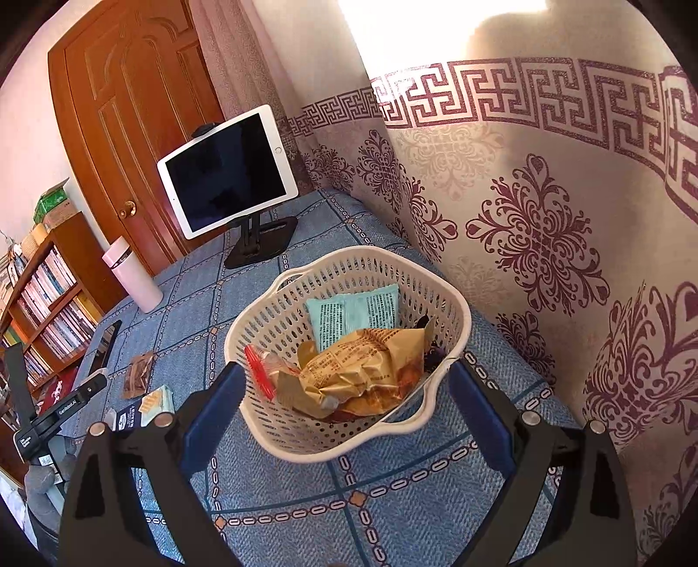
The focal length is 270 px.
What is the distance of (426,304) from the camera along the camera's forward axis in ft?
0.681

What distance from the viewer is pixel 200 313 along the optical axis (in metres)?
0.387

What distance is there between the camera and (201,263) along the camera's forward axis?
0.535 metres

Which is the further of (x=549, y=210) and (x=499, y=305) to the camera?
(x=499, y=305)

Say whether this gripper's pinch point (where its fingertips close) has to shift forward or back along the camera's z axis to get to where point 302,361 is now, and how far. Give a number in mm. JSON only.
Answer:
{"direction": "forward", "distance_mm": 84}

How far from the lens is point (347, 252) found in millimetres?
255

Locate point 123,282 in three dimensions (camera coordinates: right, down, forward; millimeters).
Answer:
(-450, -12, 400)

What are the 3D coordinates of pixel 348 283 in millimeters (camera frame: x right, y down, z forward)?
(1, -5, 267)

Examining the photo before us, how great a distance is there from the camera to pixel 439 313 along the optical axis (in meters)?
0.195

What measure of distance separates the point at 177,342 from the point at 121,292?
0.953 meters

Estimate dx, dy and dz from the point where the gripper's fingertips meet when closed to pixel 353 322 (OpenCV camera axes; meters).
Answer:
(0.004, -0.010, 0.079)

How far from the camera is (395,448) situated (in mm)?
171

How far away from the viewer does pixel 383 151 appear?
370mm

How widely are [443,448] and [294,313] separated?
0.587 ft

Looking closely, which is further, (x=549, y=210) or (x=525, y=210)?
(x=525, y=210)

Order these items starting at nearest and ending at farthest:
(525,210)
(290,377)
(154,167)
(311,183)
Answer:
(290,377) → (525,210) → (311,183) → (154,167)

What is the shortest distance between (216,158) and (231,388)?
0.414 meters

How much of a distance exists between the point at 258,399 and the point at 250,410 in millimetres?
24

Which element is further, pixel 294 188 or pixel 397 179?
pixel 294 188

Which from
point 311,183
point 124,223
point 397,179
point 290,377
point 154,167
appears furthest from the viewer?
point 124,223

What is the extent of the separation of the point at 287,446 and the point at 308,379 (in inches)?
1.96

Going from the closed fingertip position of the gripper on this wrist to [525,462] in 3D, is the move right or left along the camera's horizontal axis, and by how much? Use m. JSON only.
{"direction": "right", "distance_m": 0.045}

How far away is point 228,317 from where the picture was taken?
0.355m

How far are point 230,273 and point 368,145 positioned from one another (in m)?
0.325

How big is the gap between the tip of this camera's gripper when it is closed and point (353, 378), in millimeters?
11

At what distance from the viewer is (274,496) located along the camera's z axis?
161mm

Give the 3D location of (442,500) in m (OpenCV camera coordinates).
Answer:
(0.063, 0.141, 0.129)
